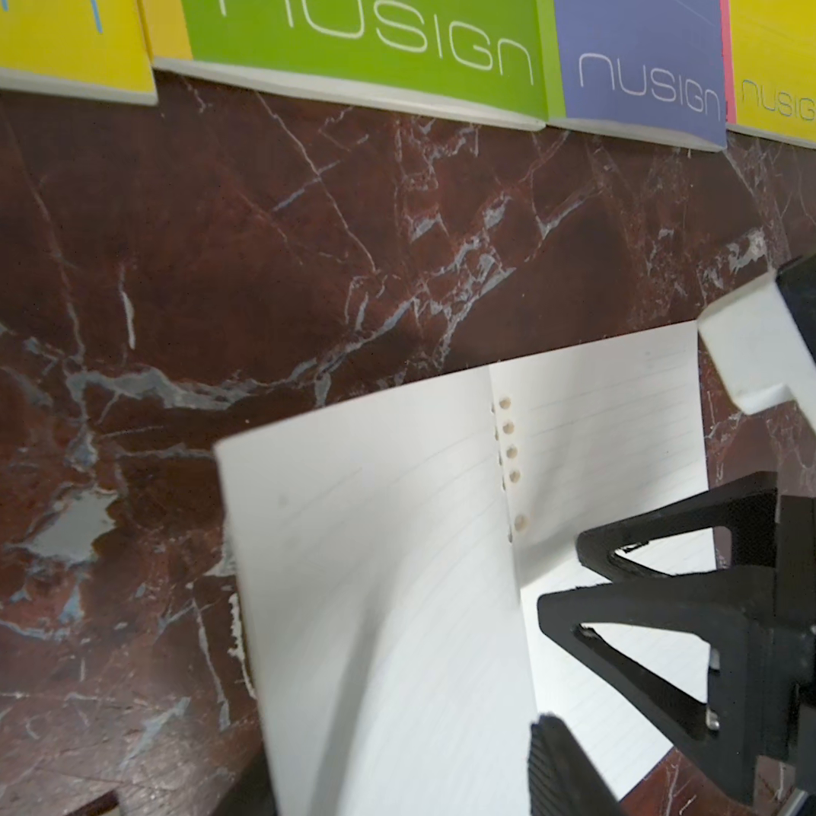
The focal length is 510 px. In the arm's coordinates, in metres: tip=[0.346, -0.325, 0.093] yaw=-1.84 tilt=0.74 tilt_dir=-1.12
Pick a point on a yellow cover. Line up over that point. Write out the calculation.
Yellow cover: at (35, 46)
Spot straight below the gripper: (276, 626)
Gap right in the image ≈ -0.059 m
Gap up in the image ≈ 0.139 m
Image right, in the arm's axes = (cos(yaw), sin(yaw)) = (cos(-1.84), sin(-1.84)) = (-0.266, -0.964)
Image up, in the arm's axes = (-sin(yaw), cos(yaw)) = (0.964, -0.266)
Move = gap right × image right + gap up × image up = -0.059 × (-0.266, -0.964) + 0.139 × (0.964, -0.266) = (0.150, 0.020) m
New position = tip + move = (0.346, -0.325) + (0.150, 0.020) = (0.496, -0.305) m
Distance to move = √(0.150² + 0.020²) = 0.151 m
Lined up to begin with (within 0.02 m)? 0.151 ≥ 0.02, so no
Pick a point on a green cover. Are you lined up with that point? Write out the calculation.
Green cover: at (425, 46)
Spot straight below the gripper: (276, 626)
Gap right in the image ≈ 0.045 m
Gap up in the image ≈ 0.176 m
Image right, in the arm's axes = (cos(yaw), sin(yaw)) = (cos(-1.84), sin(-1.84)) = (-0.266, -0.964)
Image up, in the arm's axes = (-sin(yaw), cos(yaw)) = (0.964, -0.266)
Move = gap right × image right + gap up × image up = 0.045 × (-0.266, -0.964) + 0.176 × (0.964, -0.266) = (0.158, -0.090) m
New position = tip + move = (0.346, -0.325) + (0.158, -0.090) = (0.504, -0.415) m
Distance to move = √(0.158² + (-0.090)²) = 0.182 m
Lined up (within 0.02 m)? 0.182 ≥ 0.02, so no
